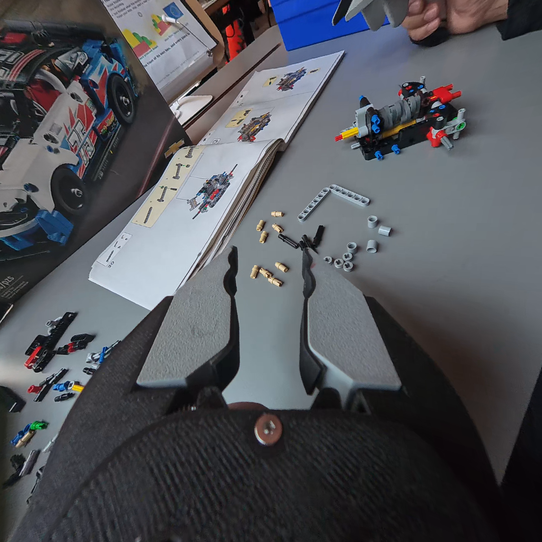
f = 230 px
Query: Compared with the spot at pixel (91, 421), is the spot at pixel (525, 229) farther from the camera?
Result: Yes.
Query: What is the distance between the camera and the spot at pixel (30, 112), in cm? No need to be exact.
Result: 27
Query: Estimate the real-world distance between the spot at pixel (525, 229) and the spot at pixel (391, 281). Use cm. No need to be exact.
Result: 9
Query: hey which is further back, the spot at pixel (391, 281) or the spot at pixel (132, 181)
Result: spot at pixel (132, 181)
Query: The spot at pixel (134, 281) is how far from the camera, in cm? No need to be exact.
Result: 27
Query: Please compute the straight-line distance between the spot at pixel (472, 345) and the spot at pixel (30, 112). Use cm. No need to be exact.
Result: 49
Query: So how far is the spot at pixel (132, 181) from the spot at pixel (134, 281), in cm? No need to be exact.
Result: 20
Query: From the camera, how far is the spot at pixel (472, 345), in cm? No need to be exact.
Result: 13
